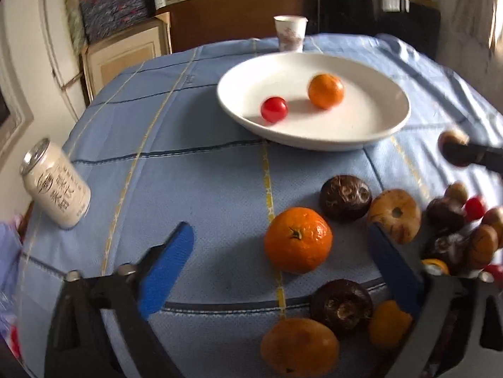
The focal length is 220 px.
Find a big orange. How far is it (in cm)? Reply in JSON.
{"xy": [299, 240], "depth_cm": 12.4}
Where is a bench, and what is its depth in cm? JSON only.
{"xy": [198, 179], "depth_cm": 20.4}
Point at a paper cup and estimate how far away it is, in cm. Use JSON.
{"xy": [290, 33], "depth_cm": 41.1}
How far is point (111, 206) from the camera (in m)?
0.178
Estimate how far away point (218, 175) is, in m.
0.207
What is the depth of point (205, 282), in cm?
13.6
